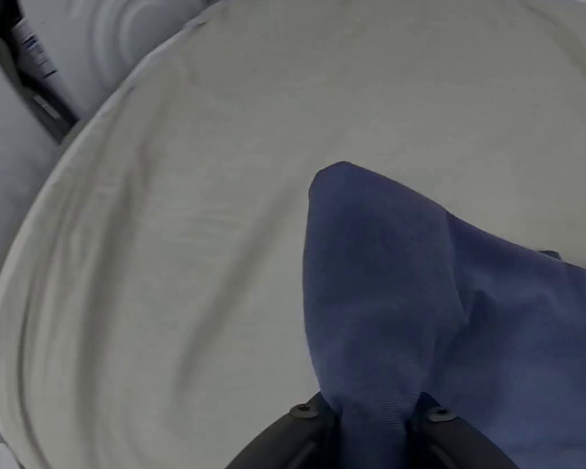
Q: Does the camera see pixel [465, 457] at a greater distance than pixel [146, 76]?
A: no
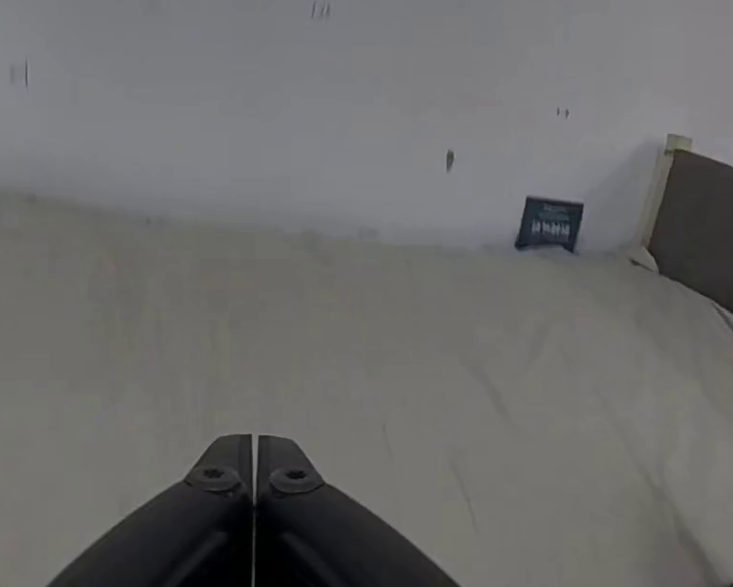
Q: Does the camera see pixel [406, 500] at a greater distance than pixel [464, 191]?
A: no
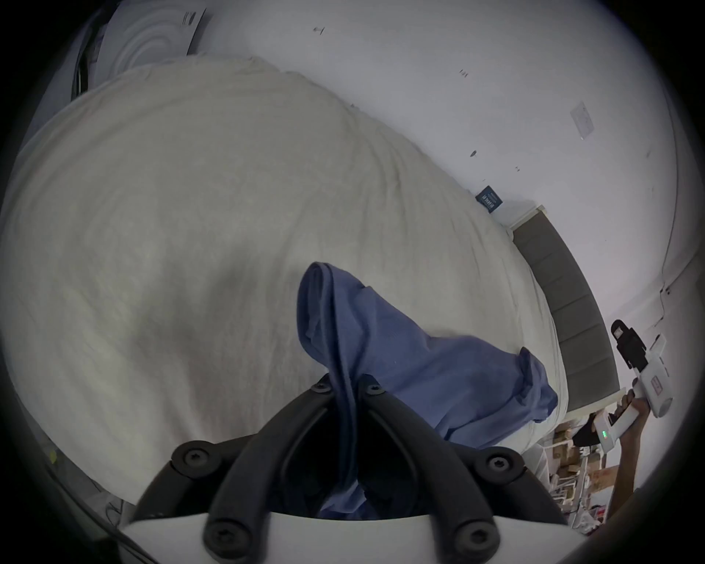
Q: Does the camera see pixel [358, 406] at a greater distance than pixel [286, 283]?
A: no
